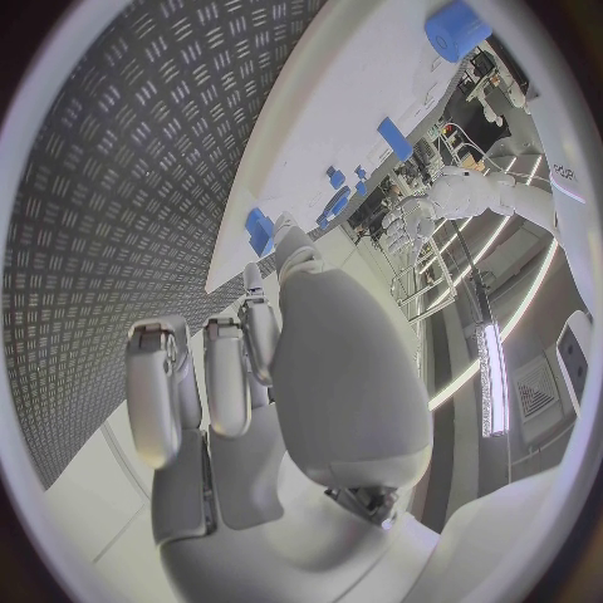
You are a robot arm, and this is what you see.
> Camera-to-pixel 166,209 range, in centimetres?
Pixel 166,209 lies at roughly 6.9 cm from the camera.
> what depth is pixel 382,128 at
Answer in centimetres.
Pixel 382,128 lies at roughly 11.8 cm from the camera.
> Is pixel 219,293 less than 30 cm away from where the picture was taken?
Yes
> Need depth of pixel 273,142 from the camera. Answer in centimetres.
Relative to the camera, pixel 273,142 sits at a depth of 7.3 cm.
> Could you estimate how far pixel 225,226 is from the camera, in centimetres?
In this image, the depth of pixel 225,226 is roughly 11.4 cm.
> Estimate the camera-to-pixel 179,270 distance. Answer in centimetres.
In this image, the depth of pixel 179,270 is roughly 11.4 cm.
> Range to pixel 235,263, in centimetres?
Pixel 235,263 has a depth from the camera of 17.6 cm.
